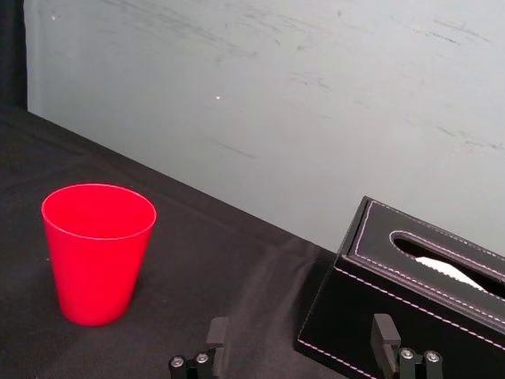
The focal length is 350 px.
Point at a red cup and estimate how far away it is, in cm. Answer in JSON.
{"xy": [99, 250], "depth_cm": 19.5}
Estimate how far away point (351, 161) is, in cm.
66.0
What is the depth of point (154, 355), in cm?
23.4
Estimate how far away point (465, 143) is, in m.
0.589
